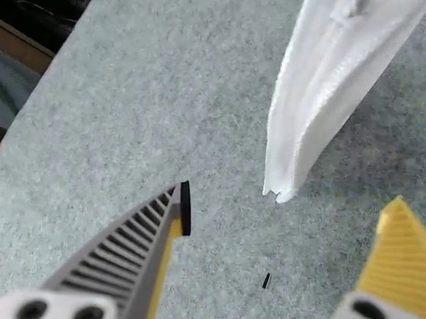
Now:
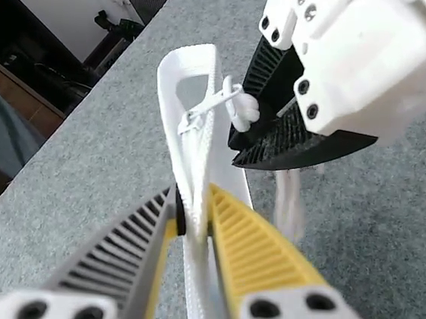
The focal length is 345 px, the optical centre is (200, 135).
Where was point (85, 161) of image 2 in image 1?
[77, 108]
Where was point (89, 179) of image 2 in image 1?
[84, 128]
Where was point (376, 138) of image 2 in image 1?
moved
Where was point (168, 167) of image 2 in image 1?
[166, 109]
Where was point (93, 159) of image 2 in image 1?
[85, 105]
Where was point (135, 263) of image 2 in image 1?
on the gripper
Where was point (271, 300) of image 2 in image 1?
on the gripper
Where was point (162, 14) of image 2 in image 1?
out of view
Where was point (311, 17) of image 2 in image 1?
out of view
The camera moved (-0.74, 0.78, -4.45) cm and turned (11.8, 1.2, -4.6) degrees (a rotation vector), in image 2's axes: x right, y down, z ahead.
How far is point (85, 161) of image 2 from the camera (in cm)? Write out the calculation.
In image 1: (77, 108)
Lens distortion: small
With the camera's turn undone = (77, 108) rotated by (-11.8, -1.2, 4.6) degrees = (68, 169)
Parallax in x = 68 - 85 = -17 px
Pixels from centre = 68 - 200 = -132 px
Depth = (focal length * move right - pixels from centre * move ahead) / parallax = (345 * (-0.74) - (-132) * (-4.45)) / (-17) = (-255.3 - 587.4) / (-17) = -842.7 / (-17) = 49.6 cm
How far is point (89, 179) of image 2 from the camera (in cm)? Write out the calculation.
In image 1: (84, 128)
Lens distortion: small
With the camera's turn undone = (84, 128) rotated by (-11.8, -1.2, 4.6) degrees = (72, 190)
Parallax in x = 72 - 89 = -17 px
Pixels from centre = 72 - 200 = -128 px
Depth = (focal length * move right - pixels from centre * move ahead) / parallax = (345 * (-0.74) - (-128) * (-4.45)) / (-17) = (-255.3 - 569.6) / (-17) = -824.9 / (-17) = 48.5 cm
